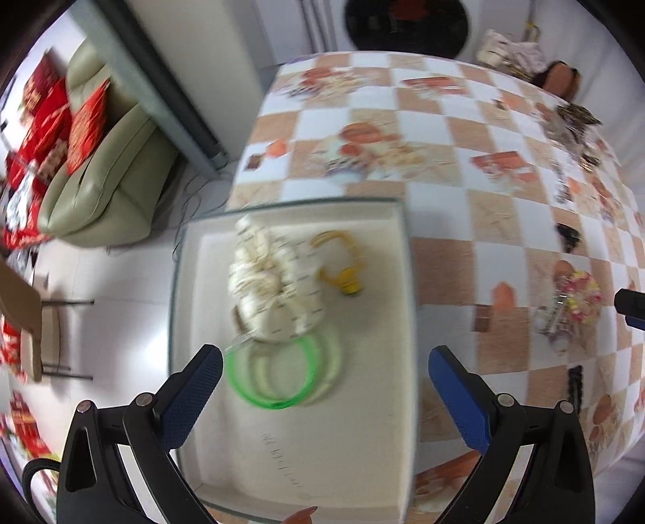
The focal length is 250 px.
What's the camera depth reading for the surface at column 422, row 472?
roughly 6.3 inches
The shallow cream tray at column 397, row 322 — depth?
roughly 7.9 inches
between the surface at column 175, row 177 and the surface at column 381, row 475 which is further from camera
the surface at column 175, row 177
